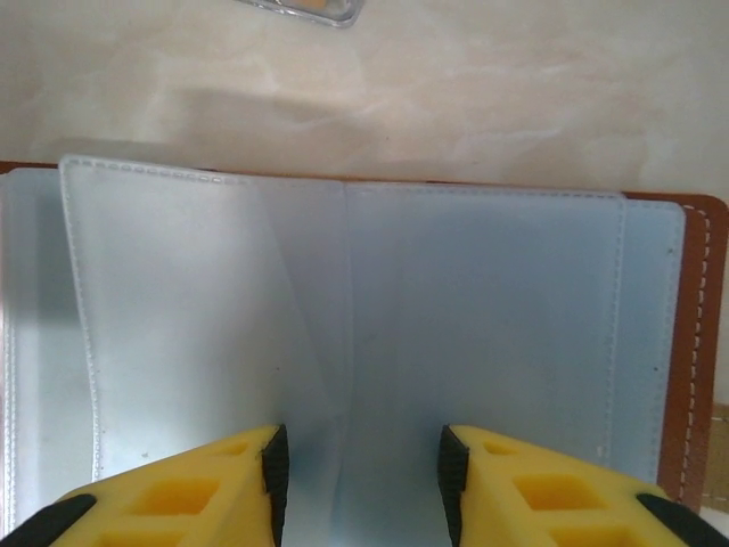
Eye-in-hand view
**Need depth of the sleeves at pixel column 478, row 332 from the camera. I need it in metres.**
About 0.088 m

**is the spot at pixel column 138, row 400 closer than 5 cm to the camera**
Nope

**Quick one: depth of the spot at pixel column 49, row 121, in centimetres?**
About 10.4 cm

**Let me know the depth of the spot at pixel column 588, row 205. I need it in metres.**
About 0.088 m

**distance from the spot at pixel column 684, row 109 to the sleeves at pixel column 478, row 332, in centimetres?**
About 6.0 cm

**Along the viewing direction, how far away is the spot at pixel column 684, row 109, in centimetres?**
About 8.7 cm

